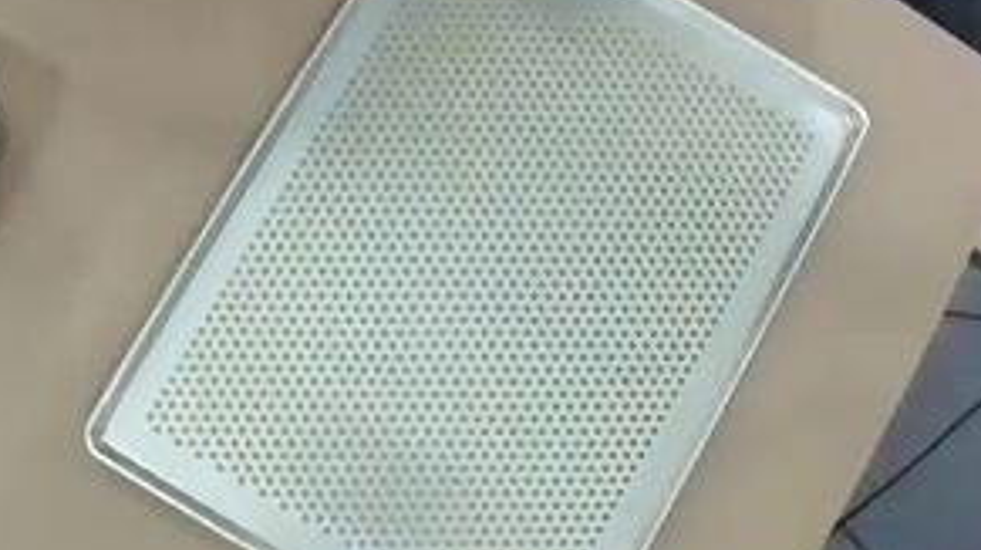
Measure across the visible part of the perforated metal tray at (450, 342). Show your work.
True size ≈ 30.7 cm
Edge pixels: (253, 148), (712, 419)
Size in pixels = √((712 - 253)² + (419 - 148)²) = 533 px
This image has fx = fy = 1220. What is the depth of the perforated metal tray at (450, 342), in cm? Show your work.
Distance = focal length × true size / size in pixels = 1220 × 30.7 / 533 = 70.3 cm
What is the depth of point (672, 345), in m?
0.69
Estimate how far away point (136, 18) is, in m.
0.70
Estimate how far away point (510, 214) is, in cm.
69.7
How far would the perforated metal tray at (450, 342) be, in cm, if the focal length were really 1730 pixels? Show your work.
Distance = focal length × true size / size in pixels = 1730 × 30.7 / 533 = 99.6 cm
